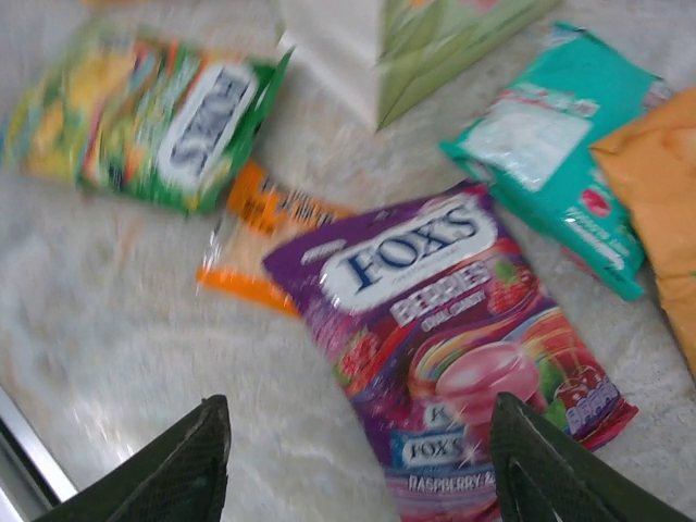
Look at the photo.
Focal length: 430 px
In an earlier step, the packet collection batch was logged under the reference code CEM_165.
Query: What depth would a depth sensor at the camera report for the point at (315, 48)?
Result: 275 millimetres
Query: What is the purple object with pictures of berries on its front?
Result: It is a packet of Fox's Berries candy.
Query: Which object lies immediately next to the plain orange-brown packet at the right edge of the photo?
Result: The teal packet
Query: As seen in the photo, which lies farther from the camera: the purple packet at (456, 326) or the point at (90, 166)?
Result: the point at (90, 166)
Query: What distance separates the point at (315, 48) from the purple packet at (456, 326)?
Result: 199 millimetres
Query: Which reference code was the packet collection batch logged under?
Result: The batch was logged under the reference code CEM_165.
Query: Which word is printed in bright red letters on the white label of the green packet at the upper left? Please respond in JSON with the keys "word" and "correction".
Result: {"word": "FOX'S", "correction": "The letters are dark blue, not bright red."}
